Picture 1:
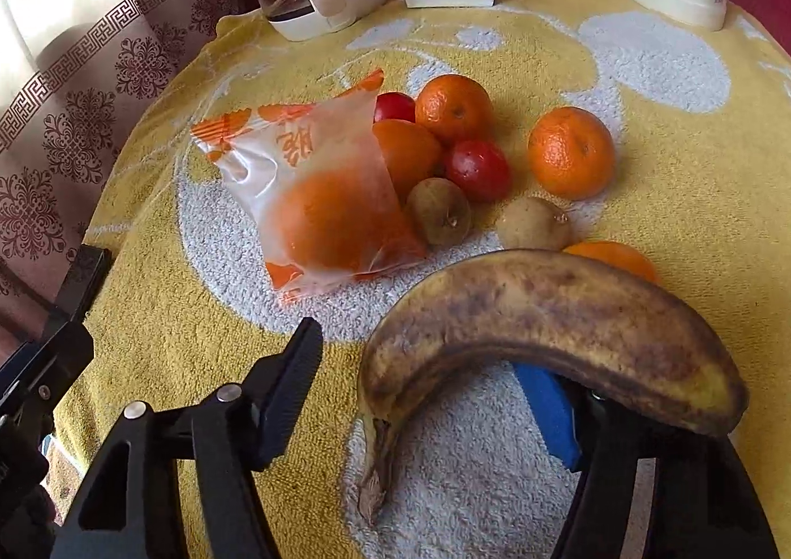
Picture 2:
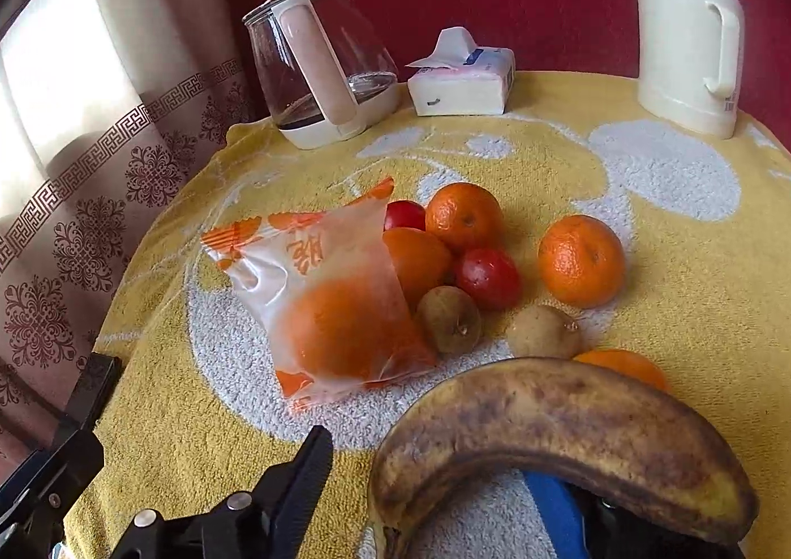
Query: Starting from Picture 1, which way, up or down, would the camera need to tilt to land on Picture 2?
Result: up
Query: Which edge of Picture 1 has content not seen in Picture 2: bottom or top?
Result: bottom
